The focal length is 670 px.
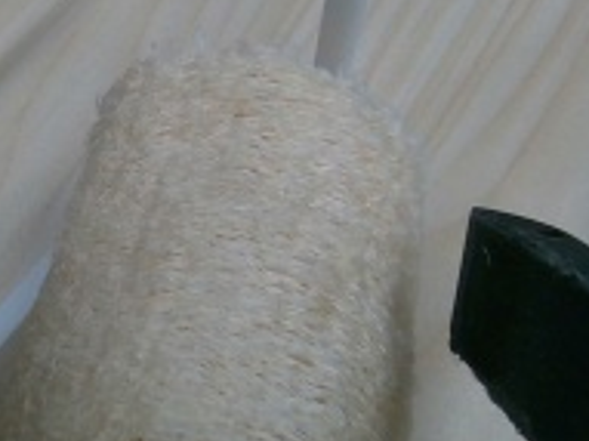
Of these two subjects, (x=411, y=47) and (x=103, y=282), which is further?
(x=411, y=47)

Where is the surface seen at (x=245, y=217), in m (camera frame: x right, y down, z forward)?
(-0.007, 0.000, 0.098)

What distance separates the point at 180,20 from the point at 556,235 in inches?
5.40

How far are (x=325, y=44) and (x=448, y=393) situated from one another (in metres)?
0.08

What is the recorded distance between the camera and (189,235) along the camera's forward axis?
0.10 meters

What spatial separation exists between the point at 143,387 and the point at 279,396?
1.8 cm

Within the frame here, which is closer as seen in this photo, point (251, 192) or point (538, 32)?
point (251, 192)

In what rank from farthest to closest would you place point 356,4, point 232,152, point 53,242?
point 53,242, point 356,4, point 232,152

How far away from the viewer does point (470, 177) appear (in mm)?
181

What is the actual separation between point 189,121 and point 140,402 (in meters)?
0.04

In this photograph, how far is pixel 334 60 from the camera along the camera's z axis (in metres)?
0.14

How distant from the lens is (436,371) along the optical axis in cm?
15.6

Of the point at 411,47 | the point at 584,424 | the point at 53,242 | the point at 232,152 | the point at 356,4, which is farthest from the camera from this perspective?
the point at 411,47

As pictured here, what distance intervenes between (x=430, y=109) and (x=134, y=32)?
0.286 feet

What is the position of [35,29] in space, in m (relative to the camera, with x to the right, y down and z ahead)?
(-0.078, -0.058, 0.190)

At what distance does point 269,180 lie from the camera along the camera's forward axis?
0.332 feet

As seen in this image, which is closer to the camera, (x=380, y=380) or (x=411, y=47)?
(x=380, y=380)

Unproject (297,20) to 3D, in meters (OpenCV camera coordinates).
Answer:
(0.000, -0.060, 0.201)

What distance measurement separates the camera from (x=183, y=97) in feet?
0.35

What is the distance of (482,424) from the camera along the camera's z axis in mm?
152

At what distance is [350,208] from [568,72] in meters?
0.12

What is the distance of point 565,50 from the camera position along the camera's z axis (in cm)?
20.6

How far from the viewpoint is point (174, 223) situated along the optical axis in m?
0.10
